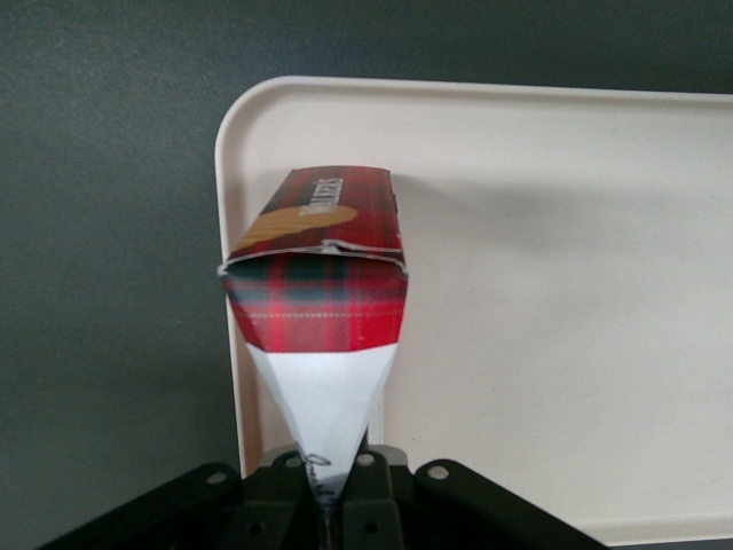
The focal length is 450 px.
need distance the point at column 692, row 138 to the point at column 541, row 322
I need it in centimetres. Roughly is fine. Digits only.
11
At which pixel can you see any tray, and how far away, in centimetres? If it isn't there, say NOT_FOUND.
column 549, row 229, 22 cm
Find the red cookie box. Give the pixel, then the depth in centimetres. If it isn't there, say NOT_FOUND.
column 326, row 288, 9 cm
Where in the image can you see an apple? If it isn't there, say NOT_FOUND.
NOT_FOUND
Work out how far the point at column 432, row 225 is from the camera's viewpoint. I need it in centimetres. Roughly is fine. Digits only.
21
